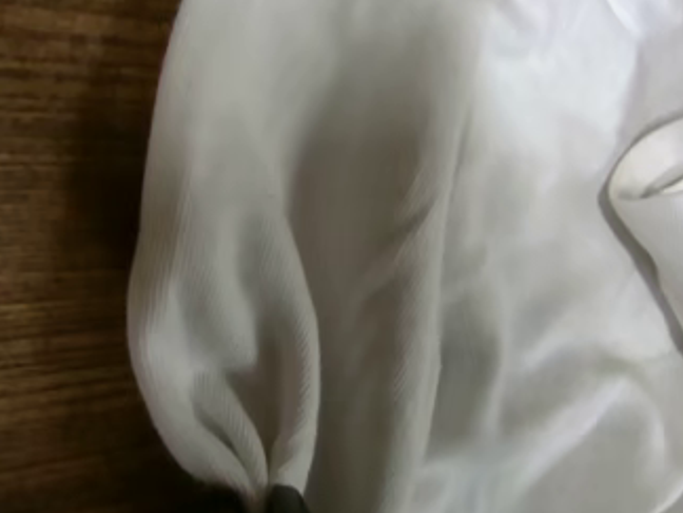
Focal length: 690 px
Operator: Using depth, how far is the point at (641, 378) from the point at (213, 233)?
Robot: About 10.4 cm, straight-line.
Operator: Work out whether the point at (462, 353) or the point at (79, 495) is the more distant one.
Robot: It's the point at (462, 353).
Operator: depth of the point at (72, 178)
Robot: Approximately 8.6 cm.
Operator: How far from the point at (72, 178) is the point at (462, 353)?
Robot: approx 7.4 cm
